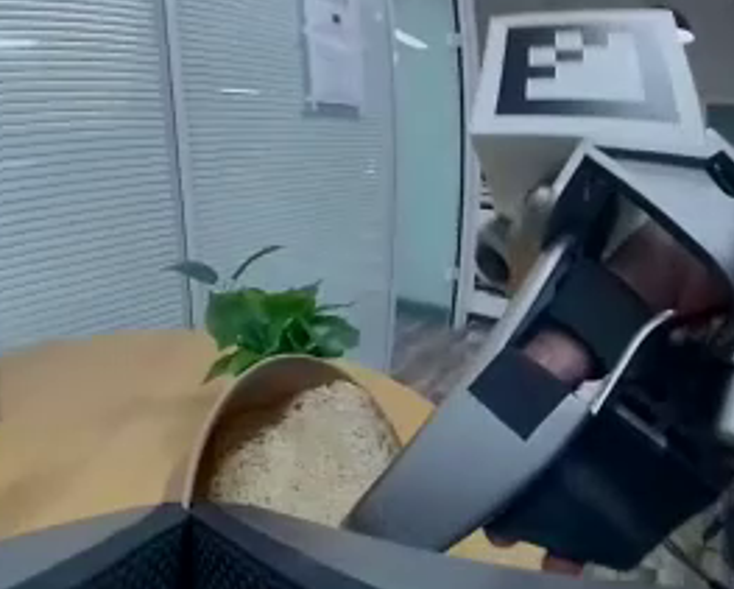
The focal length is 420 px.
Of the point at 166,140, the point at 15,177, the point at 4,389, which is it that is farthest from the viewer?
the point at 166,140

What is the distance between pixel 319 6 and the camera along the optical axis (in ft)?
4.284

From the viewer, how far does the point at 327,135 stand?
4.671ft

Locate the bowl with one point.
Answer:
(252, 397)

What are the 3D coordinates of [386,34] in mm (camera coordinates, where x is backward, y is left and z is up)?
(-1669, -147, 1057)

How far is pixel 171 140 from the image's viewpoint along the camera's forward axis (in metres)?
0.918

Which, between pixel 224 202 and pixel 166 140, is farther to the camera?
pixel 224 202

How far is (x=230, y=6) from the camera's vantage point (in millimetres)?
1006

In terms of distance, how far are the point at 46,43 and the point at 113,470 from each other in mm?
852

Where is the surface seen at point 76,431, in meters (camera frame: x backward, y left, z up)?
(-0.440, 0.361, -0.188)

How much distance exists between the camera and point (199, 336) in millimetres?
757

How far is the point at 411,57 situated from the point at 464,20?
2.192ft

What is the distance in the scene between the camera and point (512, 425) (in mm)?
109

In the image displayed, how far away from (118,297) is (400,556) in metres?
0.961

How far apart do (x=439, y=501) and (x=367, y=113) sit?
65.74 inches

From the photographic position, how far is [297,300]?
0.459 meters

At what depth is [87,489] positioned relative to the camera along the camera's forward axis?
1.164 feet

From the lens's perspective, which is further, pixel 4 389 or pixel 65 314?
pixel 65 314
